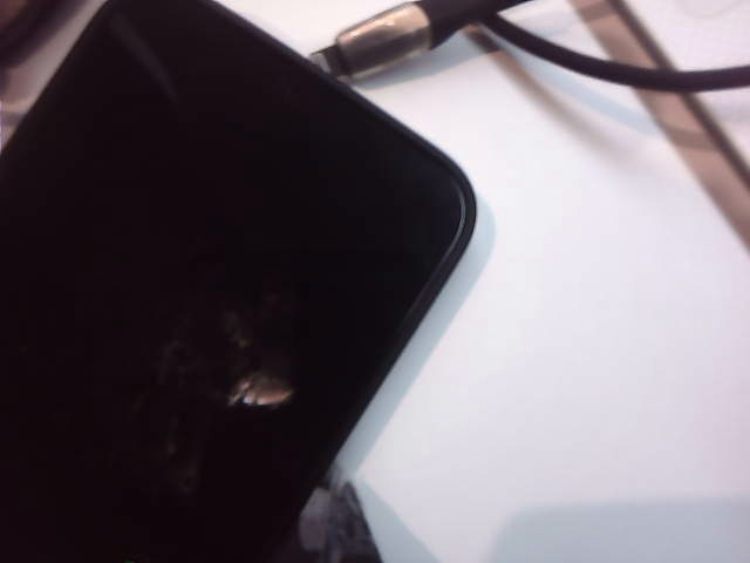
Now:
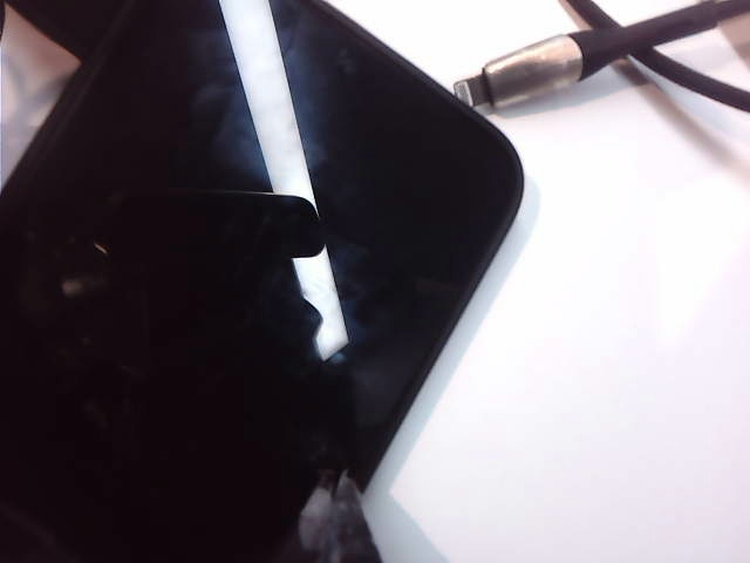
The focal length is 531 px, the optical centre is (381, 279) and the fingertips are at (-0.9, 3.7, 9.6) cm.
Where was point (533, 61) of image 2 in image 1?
[383, 30]
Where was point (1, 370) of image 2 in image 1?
out of view
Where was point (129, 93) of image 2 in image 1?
out of view
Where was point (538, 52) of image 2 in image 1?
[387, 20]
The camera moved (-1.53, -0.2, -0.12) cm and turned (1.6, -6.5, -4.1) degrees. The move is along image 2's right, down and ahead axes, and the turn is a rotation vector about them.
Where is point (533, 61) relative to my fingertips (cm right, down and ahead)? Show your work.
Match in image 1: (383, 30)
Lens distortion: small
With the camera's turn undone = (383, 30) rotated by (-1.6, 6.5, 4.1) degrees = (460, 49)
Disparity in x = 460 - 533 = -73 px
Pixels from centre = 460 - 381 = 79 px
Depth = (focal length * move right - pixels from centre * move ahead) / disparity = (531 * (-1.53) - 79 * (-0.12)) / (-73) = (-812.43 - (-9.48)) / (-73) = -802.95 / (-73) = 11.0 cm
Right of the camera = (x - centre x) * depth / focal length = (533 - 381) * 11.0 / 531 = 3.1 cm
Down from the camera = (y - centre y) * depth / focal length = (61 - 279) * 11.0 / 531 = -4.5 cm
Offset = (right, down, depth) - fingertips = (3.1, -4.5, 11.0) - (-0.9, 3.7, 9.6) = (4.0, -8.2, 1.4) cm
Between the fingers? no
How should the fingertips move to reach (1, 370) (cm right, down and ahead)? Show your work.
Match in image 1: out of view, so can't triangulate
Estimated depth ≈ 11.0 cm
Right of the camera = (x - centre x) * depth / focal length = (1 - 381) * 11.0 / 531 = -7.9 cm
Down from the camera = (y - centre y) * depth / focal length = (370 - 279) * 11.0 / 531 = 1.9 cm
Offset = (right, down, depth) - fingertips = (-7.9, 1.9, 11.0) - (-0.9, 3.7, 9.6) = (-7.0, -1.8, 1.4) cm
Between the fingers? no
